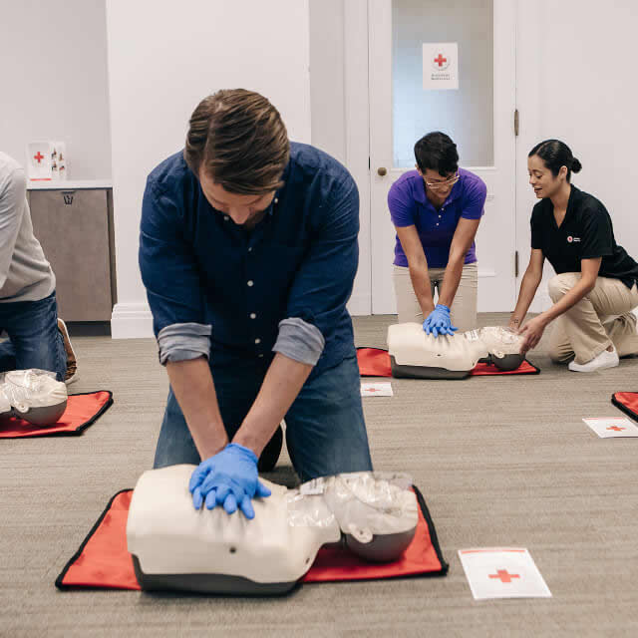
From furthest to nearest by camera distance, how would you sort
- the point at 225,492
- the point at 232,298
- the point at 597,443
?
1. the point at 597,443
2. the point at 232,298
3. the point at 225,492

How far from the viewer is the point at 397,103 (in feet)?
13.9

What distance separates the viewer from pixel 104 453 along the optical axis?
200 cm

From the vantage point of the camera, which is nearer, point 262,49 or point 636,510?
point 636,510

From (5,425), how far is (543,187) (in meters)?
1.95

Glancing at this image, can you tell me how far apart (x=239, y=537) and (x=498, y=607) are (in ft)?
1.35

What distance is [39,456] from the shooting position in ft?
6.55

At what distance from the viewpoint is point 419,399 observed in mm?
2480

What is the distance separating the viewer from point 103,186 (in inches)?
147

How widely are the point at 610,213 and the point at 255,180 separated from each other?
3.60 m

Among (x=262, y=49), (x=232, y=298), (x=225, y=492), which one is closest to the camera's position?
(x=225, y=492)

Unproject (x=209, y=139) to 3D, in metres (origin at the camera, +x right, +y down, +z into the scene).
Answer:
(-0.15, -0.25, 1.08)

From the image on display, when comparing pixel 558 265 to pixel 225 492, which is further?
pixel 558 265

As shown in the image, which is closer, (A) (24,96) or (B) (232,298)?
(B) (232,298)

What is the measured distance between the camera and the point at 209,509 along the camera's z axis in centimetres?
119

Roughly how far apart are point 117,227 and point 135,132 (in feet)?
1.54

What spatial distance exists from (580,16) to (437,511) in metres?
3.50

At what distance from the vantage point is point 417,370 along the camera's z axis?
2734 mm

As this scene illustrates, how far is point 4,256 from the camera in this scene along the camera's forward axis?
7.53 feet

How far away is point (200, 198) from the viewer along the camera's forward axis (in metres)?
1.31

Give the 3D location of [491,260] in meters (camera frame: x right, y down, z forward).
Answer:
(0.96, -0.32, 4.31)

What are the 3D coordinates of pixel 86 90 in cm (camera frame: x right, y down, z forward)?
(-128, -126, 426)

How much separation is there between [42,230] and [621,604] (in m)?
3.23
